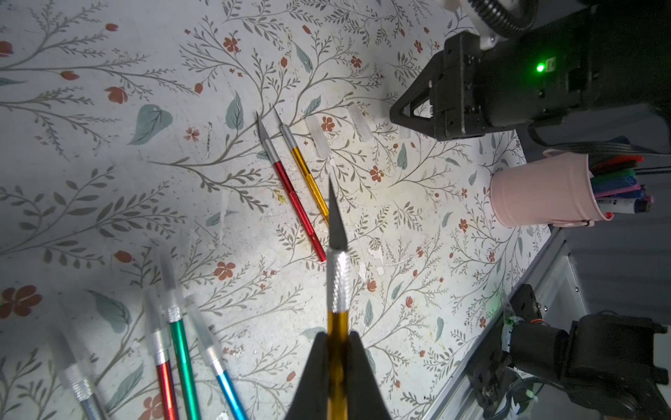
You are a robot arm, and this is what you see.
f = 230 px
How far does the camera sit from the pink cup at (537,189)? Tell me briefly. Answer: Looks like 32.7 centimeters.
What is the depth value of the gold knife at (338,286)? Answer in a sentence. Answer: I'd say 7.9 centimeters.
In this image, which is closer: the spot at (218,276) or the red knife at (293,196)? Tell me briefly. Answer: Should be the spot at (218,276).
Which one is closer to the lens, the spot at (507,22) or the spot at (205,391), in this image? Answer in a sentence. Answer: It looks like the spot at (507,22) is nearer.
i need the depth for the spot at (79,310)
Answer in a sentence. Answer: Its depth is about 14.1 centimeters.
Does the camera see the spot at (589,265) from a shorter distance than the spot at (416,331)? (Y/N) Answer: N
